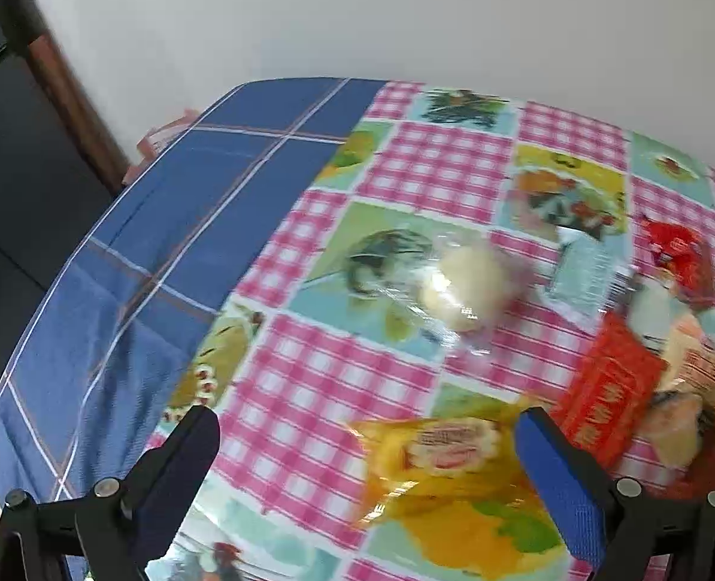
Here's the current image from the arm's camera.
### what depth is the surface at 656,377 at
Approx. 0.165m.

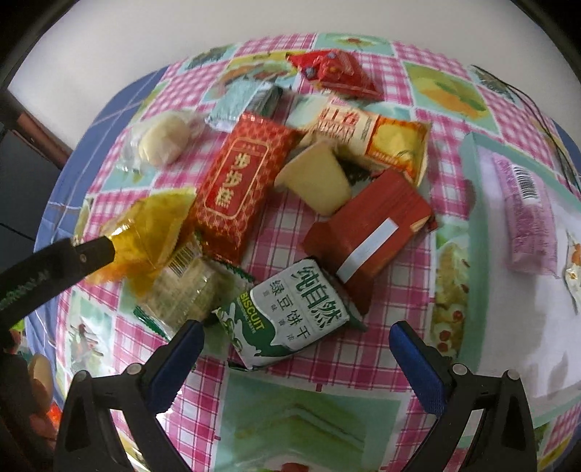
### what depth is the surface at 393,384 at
Approx. 0.113m.

